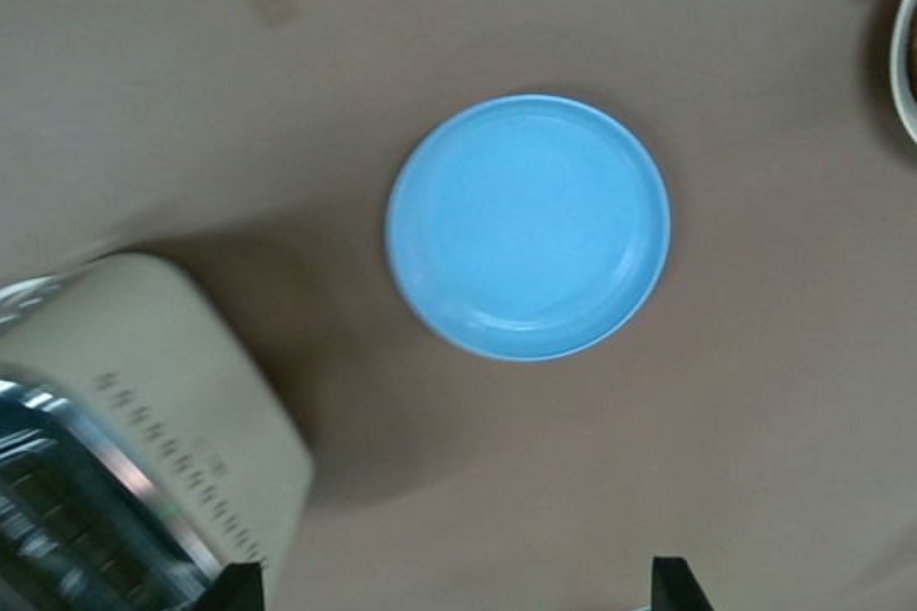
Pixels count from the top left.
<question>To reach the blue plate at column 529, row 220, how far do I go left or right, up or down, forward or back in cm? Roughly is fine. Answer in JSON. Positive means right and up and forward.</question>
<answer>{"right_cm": 3, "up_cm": 11, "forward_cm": 32}</answer>
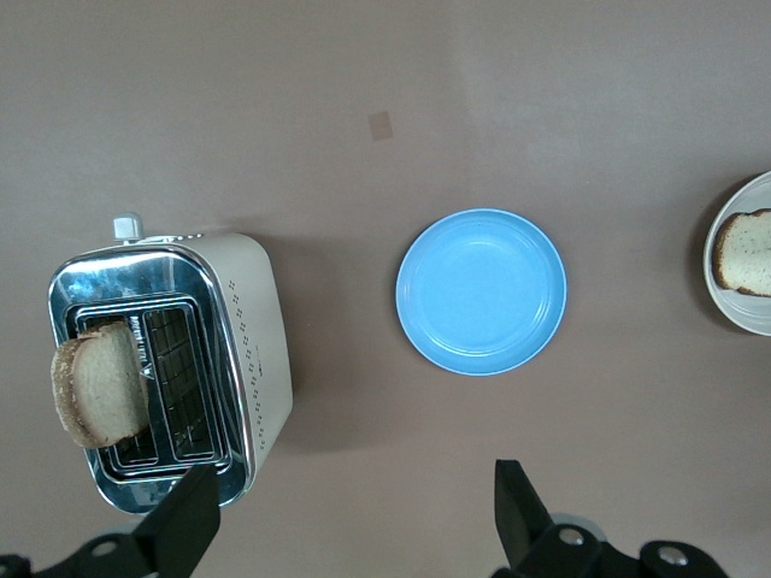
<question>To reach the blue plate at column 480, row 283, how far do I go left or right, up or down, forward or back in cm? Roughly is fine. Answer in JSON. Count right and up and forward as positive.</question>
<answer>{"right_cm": 12, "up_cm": 4, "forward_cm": 40}</answer>
